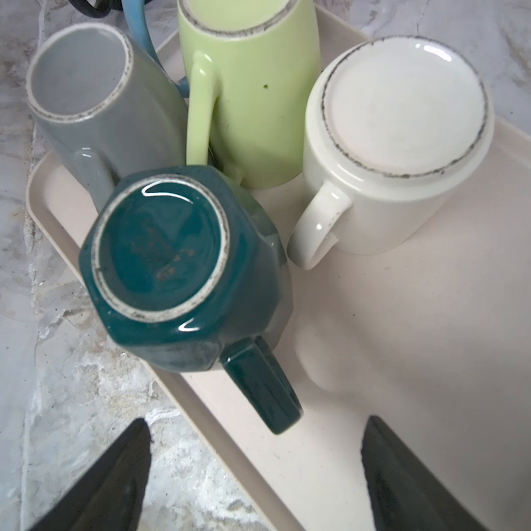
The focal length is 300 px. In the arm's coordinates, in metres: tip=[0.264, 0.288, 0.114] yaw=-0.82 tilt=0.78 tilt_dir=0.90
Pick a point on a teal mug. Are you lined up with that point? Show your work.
Teal mug: at (185, 270)
Where the gripper would land if lowered straight down: (270, 416)
Error right in the picture ≈ -0.021 m
Error up in the picture ≈ 0.046 m
Picture right, in the arm's axes = (cos(yaw), sin(yaw)) = (cos(-0.82), sin(-0.82)) = (0.682, -0.731)
Picture up, in the arm's axes = (-sin(yaw), cos(yaw)) = (0.731, 0.682)
Move = error right * picture right + error up * picture up = -0.021 * (0.682, -0.731) + 0.046 * (0.731, 0.682) = (0.019, 0.047) m
Goal = tip + move = (0.264, 0.288) + (0.019, 0.047) = (0.283, 0.335) m
Distance to move = sqrt(0.019^2 + 0.047^2) = 0.051 m
Lined up (within 0.02 m)? 0.051 >= 0.02, so no
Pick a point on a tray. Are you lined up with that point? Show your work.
Tray: at (506, 334)
Where the gripper would land if lowered straight down: (270, 416)
Error right in the picture ≈ 0.135 m
Error up in the picture ≈ 0.037 m
Picture right, in the arm's axes = (cos(yaw), sin(yaw)) = (cos(-0.82), sin(-0.82)) = (0.682, -0.731)
Picture up, in the arm's axes = (-sin(yaw), cos(yaw)) = (0.731, 0.682)
Move = error right * picture right + error up * picture up = 0.135 * (0.682, -0.731) + 0.037 * (0.731, 0.682) = (0.119, -0.073) m
Goal = tip + move = (0.264, 0.288) + (0.119, -0.073) = (0.383, 0.215) m
Distance to move = sqrt(0.119^2 + (-0.073)^2) = 0.140 m
Lined up (within 0.02 m)? 0.140 >= 0.02, so no
